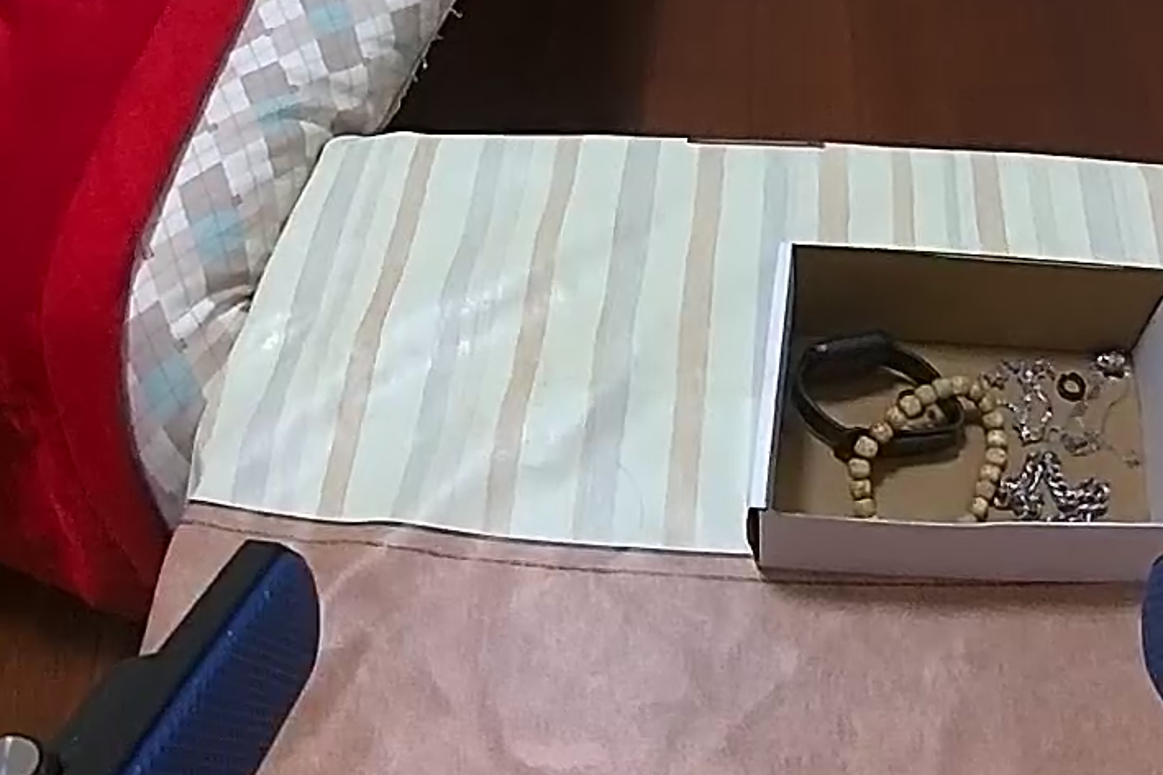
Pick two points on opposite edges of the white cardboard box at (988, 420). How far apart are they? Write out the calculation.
True size ≈ 13.6 cm
Edges: (979, 582), (998, 257)
Size in pixels = √((998 - 979)² + (582 - 257)²) = 326 px
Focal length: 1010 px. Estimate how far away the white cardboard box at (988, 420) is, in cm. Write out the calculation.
Distance = focal length · true size / size in pixels = 1010 · 13.6 / 326 = 42.1 cm
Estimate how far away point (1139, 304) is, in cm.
42.3
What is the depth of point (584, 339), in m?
0.474
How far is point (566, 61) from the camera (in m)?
1.216
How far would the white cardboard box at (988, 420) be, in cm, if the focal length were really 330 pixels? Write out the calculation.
Distance = focal length · true size / size in pixels = 330 · 13.6 / 326 = 13.8 cm
